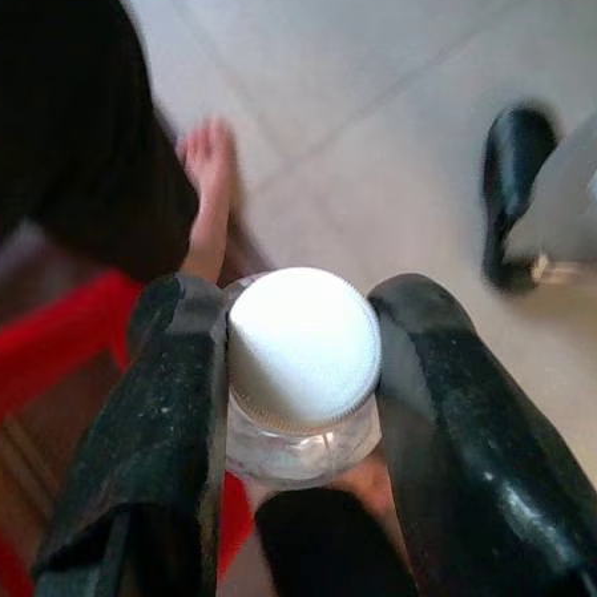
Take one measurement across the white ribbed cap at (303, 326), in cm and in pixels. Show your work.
Physical span ≈ 2.9 cm
Edges: (303, 267), (303, 432)
Apparent span = 432 − 267 = 165 px
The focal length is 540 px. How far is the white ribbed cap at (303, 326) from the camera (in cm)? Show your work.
Depth = focal length × physical span ÷ apparent span = 540 × 2.9 ÷ 165 = 9.5 cm
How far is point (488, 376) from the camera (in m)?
0.065
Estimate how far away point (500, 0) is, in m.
0.574
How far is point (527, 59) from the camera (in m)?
0.575
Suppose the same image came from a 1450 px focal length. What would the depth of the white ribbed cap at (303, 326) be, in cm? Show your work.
Depth = focal length × physical span ÷ apparent span = 1450 × 2.9 ÷ 165 = 25.5 cm
